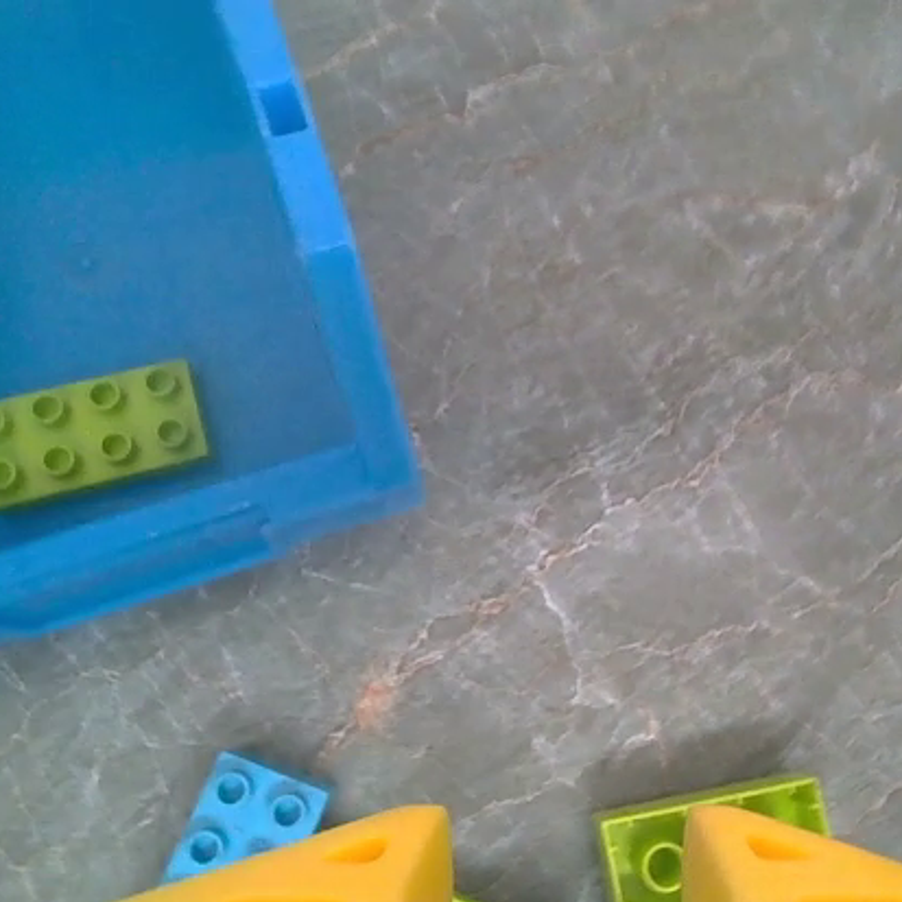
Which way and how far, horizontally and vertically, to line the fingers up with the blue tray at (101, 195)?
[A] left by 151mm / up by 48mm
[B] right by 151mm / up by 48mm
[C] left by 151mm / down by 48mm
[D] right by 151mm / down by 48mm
[A] left by 151mm / up by 48mm
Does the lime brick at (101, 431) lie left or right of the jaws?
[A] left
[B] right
[A] left
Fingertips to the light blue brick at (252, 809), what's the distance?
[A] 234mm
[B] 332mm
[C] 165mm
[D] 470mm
[C] 165mm
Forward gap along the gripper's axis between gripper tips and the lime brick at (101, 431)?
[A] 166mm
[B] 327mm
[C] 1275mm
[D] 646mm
[A] 166mm
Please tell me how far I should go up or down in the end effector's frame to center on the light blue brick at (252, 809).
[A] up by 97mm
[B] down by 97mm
[B] down by 97mm
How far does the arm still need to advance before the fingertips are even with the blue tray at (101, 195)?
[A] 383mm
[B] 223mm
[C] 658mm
[B] 223mm
